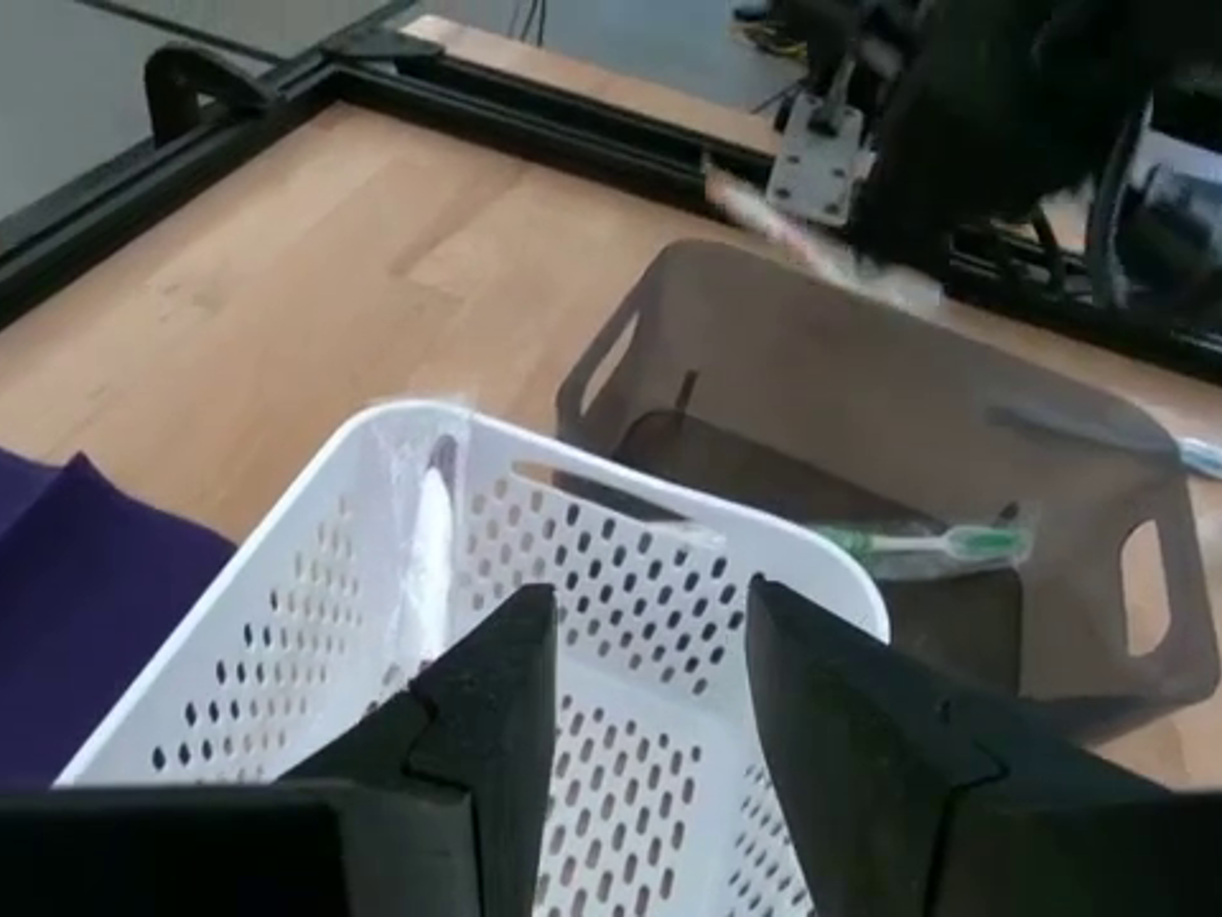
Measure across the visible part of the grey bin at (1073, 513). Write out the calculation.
True size ≈ 20.1 cm
Opposite edges: (611, 316), (1213, 627)
Size in pixels = sqrt((1213 - 611)^2 + (627 - 316)^2) = 678 px
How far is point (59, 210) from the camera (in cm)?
37.0
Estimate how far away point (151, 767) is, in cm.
16.8
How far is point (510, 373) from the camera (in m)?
0.375
